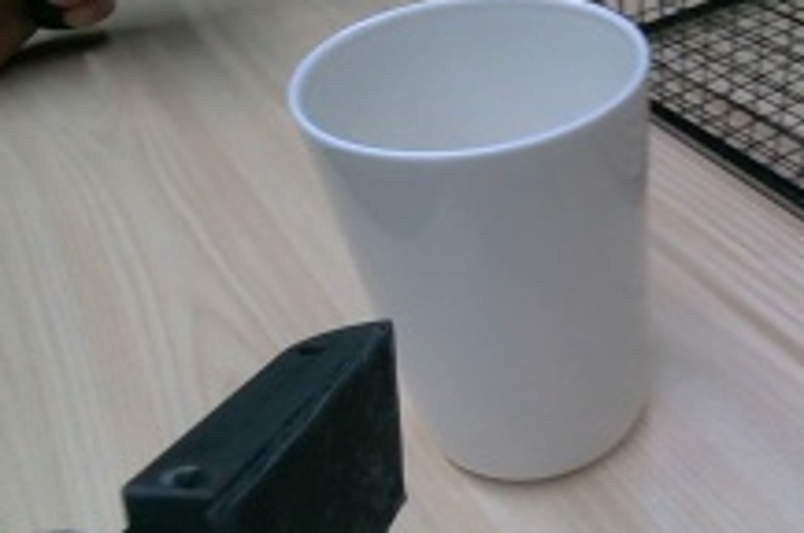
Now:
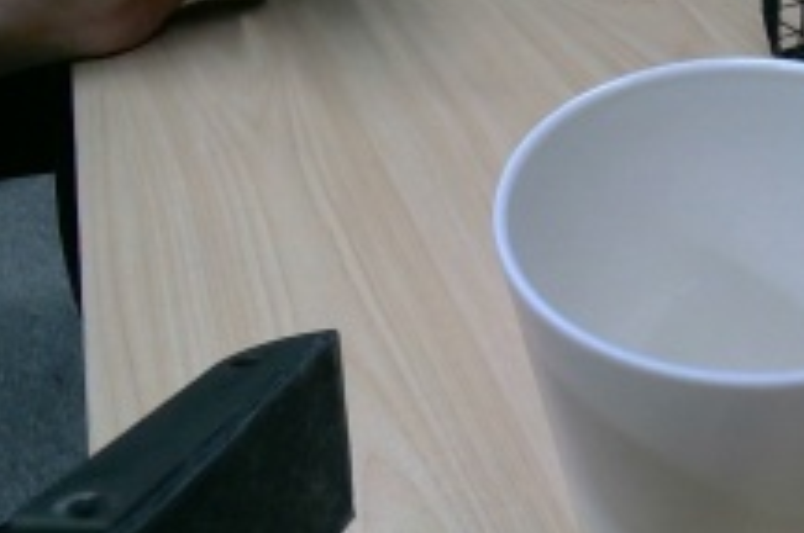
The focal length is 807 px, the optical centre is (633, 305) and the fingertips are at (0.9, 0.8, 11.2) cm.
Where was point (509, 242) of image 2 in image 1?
[316, 127]
